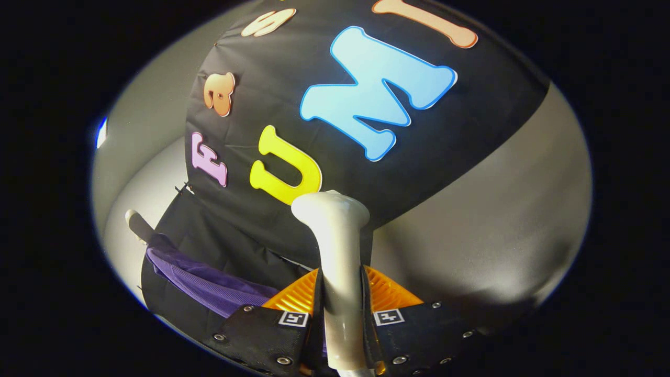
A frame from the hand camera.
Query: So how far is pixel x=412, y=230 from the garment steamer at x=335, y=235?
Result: ~127 mm
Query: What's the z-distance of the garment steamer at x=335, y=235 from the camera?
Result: ~145 mm
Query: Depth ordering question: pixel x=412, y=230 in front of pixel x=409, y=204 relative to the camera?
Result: Yep
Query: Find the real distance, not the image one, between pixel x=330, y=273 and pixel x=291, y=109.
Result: ~527 mm
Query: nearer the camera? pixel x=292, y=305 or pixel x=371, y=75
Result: Pixel x=292, y=305
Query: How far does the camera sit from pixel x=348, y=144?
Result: ~478 mm
